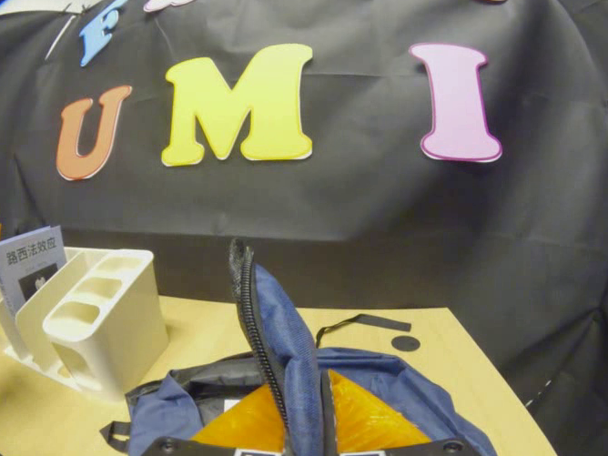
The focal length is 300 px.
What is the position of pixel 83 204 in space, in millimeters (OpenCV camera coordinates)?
(-629, -104, 682)

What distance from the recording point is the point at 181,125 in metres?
0.61

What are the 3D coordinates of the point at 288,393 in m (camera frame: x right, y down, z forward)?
(-0.006, 0.072, 0.099)

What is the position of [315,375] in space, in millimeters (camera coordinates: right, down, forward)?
(5, 70, 112)

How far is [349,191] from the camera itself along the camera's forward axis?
559mm

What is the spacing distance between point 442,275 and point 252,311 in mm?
560

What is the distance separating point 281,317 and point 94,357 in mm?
310

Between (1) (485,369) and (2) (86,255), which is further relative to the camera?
(2) (86,255)

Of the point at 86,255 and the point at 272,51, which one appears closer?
the point at 86,255

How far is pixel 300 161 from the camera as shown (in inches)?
22.59

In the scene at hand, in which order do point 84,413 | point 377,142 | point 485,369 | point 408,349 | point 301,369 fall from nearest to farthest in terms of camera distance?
point 301,369
point 84,413
point 485,369
point 408,349
point 377,142

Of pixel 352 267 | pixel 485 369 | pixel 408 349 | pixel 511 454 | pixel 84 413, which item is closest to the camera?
pixel 511 454

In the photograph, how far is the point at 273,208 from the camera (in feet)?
1.95

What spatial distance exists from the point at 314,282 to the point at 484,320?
1.345 feet

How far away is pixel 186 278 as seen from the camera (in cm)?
65.9

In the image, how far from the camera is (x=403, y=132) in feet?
1.69

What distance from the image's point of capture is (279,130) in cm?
57.5

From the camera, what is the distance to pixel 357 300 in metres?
0.62

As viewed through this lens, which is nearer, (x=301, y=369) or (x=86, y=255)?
(x=301, y=369)

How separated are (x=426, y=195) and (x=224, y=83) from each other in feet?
1.67

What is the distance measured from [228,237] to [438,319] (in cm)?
49.2

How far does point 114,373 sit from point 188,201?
0.44 metres

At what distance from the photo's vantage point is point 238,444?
0.230 ft
